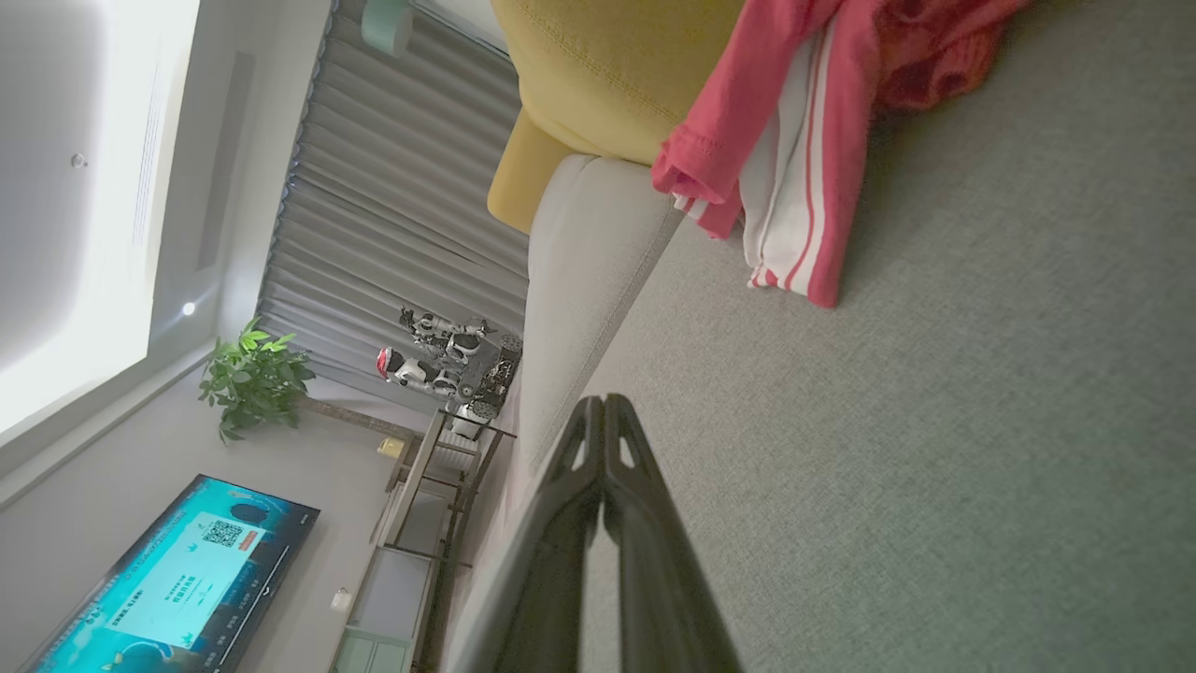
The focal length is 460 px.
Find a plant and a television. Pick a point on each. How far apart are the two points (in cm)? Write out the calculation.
Plant: pixel (253, 379), depth: about 313.1 cm
Television: pixel (177, 579), depth: about 218.3 cm
Difference in the image plane: about 101.9 cm
Depth difference = 313.1 - 218.3 = 94.8 cm
Straight-line distance = sqrt(difference in the image plane^2 + depth difference^2) = sqrt(101.9^2 + 94.8^2) = 139.2 cm
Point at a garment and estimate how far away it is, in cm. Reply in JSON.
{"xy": [794, 159], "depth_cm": 21.4}
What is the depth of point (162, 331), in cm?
320.0
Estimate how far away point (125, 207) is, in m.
2.553
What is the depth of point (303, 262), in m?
3.634
